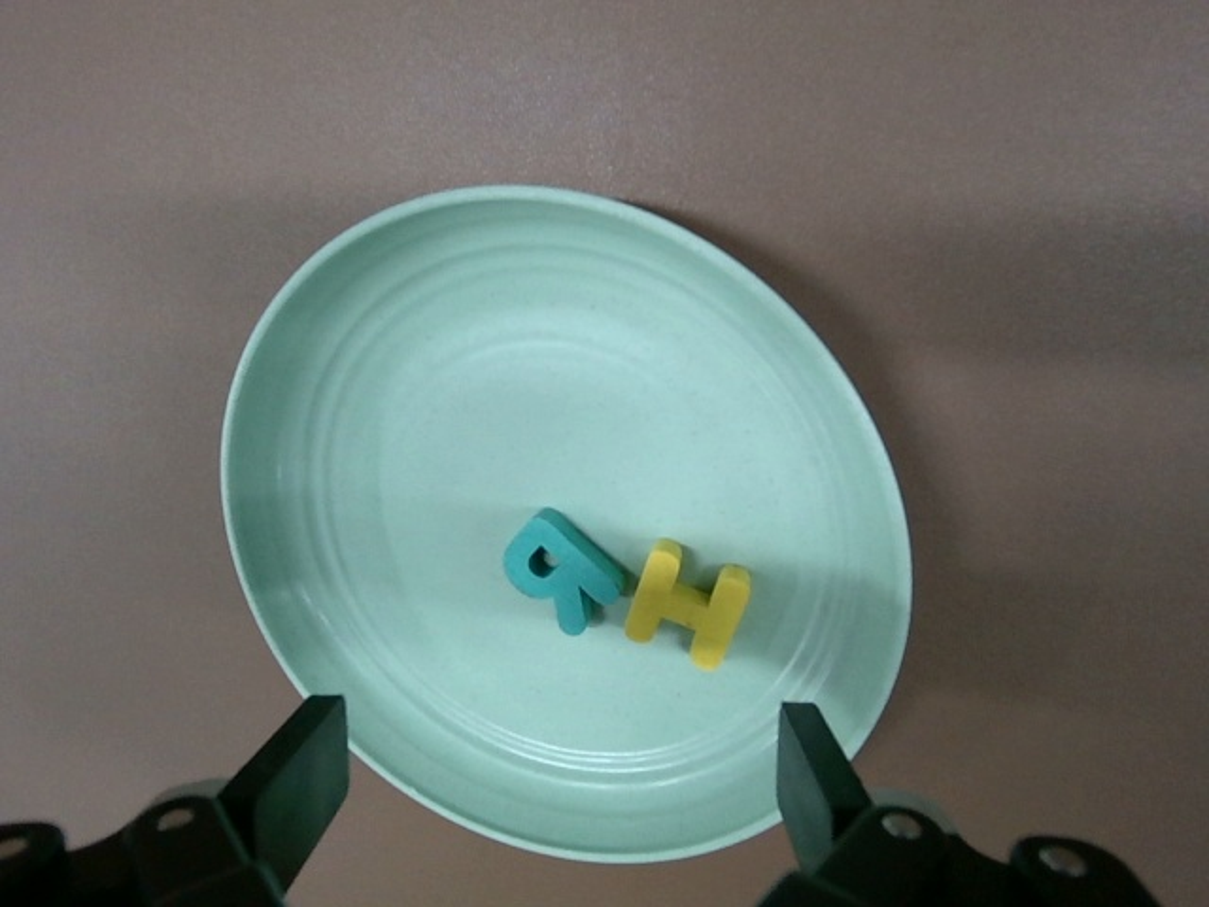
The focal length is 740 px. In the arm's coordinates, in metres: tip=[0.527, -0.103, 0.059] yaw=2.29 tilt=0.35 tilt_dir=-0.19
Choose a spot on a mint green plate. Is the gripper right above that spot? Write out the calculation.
Mint green plate: pixel (493, 354)
Spot straight below the gripper: (623, 624)
Gap right in the image ≈ -0.039 m
Gap up in the image ≈ 0.077 m
Image right, in the arm's axes = (cos(yaw), sin(yaw)) = (cos(2.29), sin(2.29)) = (-0.659, 0.752)
Image up, in the arm's axes = (-sin(yaw), cos(yaw)) = (-0.752, -0.659)
Move = gap right × image right + gap up × image up = -0.039 × (-0.659, 0.752) + 0.077 × (-0.752, -0.659) = (-0.032, -0.080) m
New position = tip + move = (0.527, -0.103) + (-0.032, -0.080) = (0.495, -0.183) m
Length of the move = √((-0.032)² + (-0.080)²) = 0.086 m
Lined up (within 0.02 m)? 0.086 ≥ 0.02, so no
